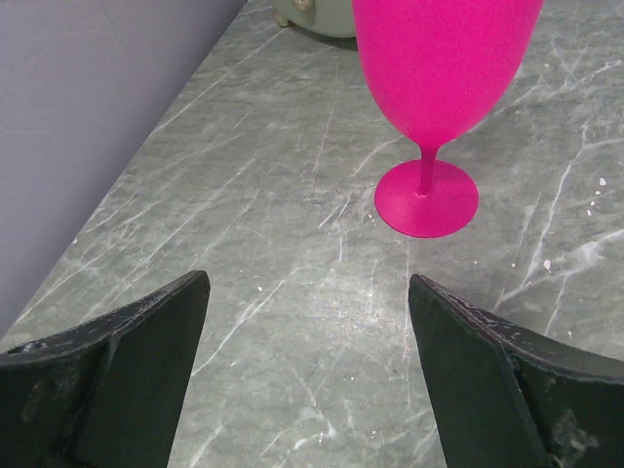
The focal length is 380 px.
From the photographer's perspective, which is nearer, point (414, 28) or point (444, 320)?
point (444, 320)

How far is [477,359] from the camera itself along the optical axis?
9.1 centimetres

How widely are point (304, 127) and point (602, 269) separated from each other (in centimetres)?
25.5

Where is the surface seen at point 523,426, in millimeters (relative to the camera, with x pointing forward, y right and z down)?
(72, 40, 36)

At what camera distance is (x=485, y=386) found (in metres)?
0.087

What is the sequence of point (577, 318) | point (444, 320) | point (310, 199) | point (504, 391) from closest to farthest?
point (504, 391), point (444, 320), point (577, 318), point (310, 199)

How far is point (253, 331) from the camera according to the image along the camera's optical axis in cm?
25.3

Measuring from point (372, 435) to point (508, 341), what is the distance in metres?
0.150

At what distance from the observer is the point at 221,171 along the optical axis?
345 mm

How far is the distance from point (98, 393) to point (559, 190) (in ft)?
0.981

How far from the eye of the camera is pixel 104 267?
1.012 ft

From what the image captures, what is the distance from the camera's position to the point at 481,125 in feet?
1.042

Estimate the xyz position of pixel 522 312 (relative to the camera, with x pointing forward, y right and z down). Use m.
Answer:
(0.227, 0.127, 0.046)

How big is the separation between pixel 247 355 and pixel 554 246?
0.211 m

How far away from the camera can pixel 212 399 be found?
0.766 ft

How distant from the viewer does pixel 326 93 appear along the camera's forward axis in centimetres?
38.0

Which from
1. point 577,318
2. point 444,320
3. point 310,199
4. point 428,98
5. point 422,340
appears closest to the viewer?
point 444,320

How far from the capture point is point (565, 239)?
248 millimetres

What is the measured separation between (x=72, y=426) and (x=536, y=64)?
1.377 ft

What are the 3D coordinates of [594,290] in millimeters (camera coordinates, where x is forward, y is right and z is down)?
(226, 170, 32)

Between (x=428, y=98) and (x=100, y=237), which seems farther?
(x=100, y=237)

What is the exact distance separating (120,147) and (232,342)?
0.275 metres

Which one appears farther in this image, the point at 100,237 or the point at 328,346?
the point at 100,237
